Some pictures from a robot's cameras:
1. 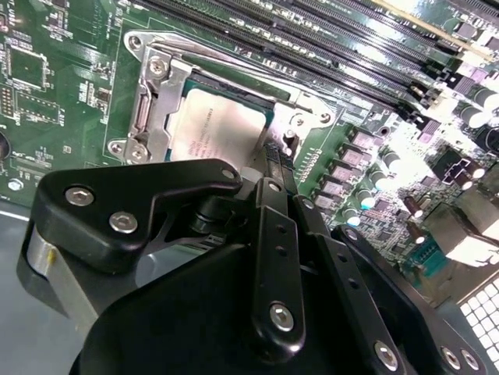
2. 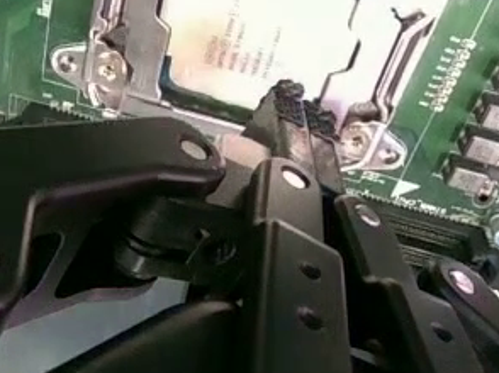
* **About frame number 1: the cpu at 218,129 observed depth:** 149 millimeters
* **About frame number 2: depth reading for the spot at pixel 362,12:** 164 millimeters
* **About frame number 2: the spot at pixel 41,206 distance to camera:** 85 millimeters
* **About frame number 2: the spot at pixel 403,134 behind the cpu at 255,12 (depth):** 26 millimeters
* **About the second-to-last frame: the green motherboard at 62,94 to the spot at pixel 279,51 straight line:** 105 millimeters
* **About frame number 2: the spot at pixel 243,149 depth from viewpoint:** 131 millimeters
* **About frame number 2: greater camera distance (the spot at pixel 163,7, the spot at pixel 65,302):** the spot at pixel 163,7
